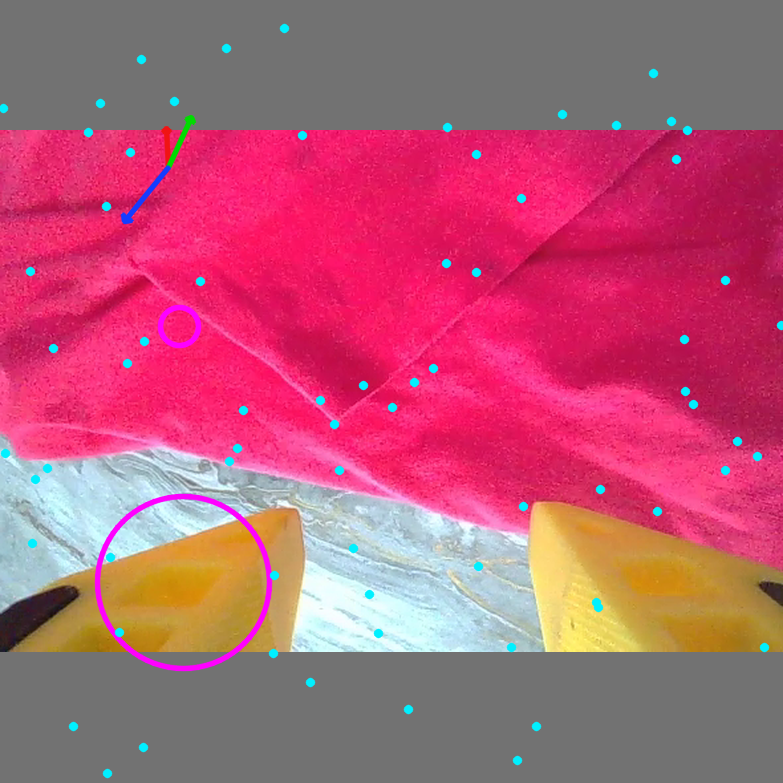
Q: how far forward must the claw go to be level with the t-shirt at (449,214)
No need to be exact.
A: ~8 cm
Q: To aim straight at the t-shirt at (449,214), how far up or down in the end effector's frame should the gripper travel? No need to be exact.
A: Up: 4 cm
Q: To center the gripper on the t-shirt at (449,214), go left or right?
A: Right
